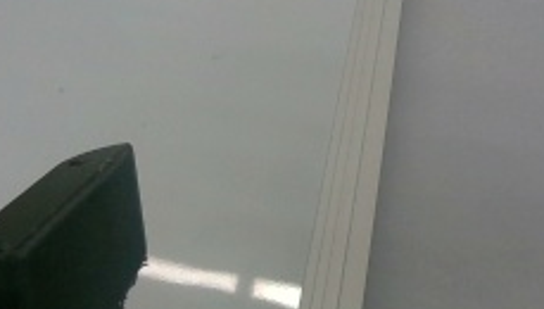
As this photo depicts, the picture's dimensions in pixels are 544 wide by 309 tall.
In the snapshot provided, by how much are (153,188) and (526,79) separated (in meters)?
0.137

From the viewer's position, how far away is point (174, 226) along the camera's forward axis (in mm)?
164

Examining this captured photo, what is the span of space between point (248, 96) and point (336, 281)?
7.7 cm

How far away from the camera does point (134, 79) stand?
196 millimetres

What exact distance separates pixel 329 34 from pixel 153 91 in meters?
0.069

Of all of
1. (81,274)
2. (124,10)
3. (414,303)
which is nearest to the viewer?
(81,274)

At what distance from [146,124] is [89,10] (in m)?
0.065

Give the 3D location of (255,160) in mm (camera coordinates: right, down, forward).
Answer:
(-5, 2, 173)

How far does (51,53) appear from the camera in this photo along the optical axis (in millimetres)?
207

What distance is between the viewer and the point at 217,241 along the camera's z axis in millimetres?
160

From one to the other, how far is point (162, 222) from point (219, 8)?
0.094 metres

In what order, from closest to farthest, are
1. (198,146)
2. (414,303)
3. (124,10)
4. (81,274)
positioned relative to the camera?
(81,274) → (414,303) → (198,146) → (124,10)

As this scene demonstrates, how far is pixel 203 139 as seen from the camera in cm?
18.0

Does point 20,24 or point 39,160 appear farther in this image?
point 20,24

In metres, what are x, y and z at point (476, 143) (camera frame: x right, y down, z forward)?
(0.069, -0.004, 0.170)

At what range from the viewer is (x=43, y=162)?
0.180 meters

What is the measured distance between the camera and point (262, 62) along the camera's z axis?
19.5 centimetres

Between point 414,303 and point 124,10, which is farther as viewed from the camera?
point 124,10

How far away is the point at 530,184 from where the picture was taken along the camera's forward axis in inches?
6.29

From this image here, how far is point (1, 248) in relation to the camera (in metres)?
0.068

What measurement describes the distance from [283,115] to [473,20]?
0.086 m

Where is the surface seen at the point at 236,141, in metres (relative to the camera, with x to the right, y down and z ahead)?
(-0.012, -0.004, 0.178)

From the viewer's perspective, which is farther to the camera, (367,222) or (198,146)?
(198,146)
